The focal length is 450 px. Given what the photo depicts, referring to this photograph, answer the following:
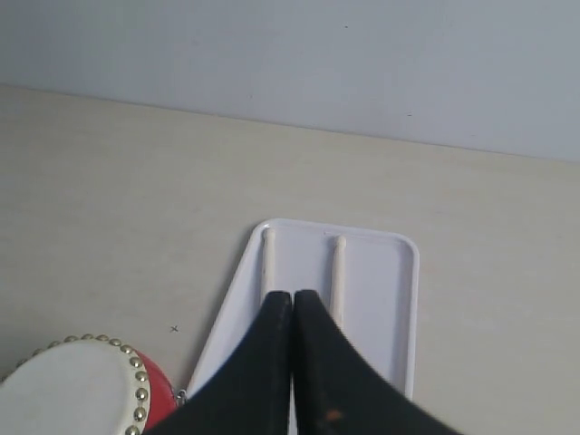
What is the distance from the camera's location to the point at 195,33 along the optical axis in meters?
0.65

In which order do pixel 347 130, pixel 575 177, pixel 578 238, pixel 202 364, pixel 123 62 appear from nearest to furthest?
pixel 202 364
pixel 578 238
pixel 575 177
pixel 347 130
pixel 123 62

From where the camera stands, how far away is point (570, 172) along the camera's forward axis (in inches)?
22.56

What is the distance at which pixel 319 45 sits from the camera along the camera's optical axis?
0.59m

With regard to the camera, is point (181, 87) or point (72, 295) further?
point (181, 87)

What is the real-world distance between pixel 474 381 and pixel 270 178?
348 millimetres

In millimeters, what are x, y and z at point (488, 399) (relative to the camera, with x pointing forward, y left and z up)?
(383, -169, -169)

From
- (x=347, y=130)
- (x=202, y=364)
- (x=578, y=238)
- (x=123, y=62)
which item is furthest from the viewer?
(x=123, y=62)

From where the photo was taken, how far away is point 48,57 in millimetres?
795

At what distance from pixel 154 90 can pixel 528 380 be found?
66.4 cm

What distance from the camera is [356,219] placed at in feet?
1.80

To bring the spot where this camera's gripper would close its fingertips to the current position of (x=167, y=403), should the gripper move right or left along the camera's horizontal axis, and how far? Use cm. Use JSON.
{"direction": "left", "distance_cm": 9.0}

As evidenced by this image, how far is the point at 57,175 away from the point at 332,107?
0.42m

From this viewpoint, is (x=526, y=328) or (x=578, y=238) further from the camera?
(x=578, y=238)

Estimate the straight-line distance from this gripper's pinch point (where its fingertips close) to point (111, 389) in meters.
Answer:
0.24

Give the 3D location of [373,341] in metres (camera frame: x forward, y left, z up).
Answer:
(0.428, -0.081, -0.134)

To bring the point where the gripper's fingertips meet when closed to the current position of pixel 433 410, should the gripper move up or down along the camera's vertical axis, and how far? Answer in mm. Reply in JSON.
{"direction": "down", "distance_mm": 143}

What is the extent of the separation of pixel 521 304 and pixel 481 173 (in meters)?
0.20

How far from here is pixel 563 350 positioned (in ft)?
1.34

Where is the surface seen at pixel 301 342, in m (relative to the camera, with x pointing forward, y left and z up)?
(0.092, -0.003, -0.029)

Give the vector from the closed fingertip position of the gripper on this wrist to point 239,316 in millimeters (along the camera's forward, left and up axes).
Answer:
(342, 52, -86)

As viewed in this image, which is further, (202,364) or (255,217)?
(255,217)

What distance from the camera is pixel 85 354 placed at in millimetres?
326

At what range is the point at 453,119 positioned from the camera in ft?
1.97

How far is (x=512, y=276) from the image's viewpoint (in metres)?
0.47

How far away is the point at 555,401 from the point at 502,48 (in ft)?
1.21

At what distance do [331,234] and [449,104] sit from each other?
0.778 ft
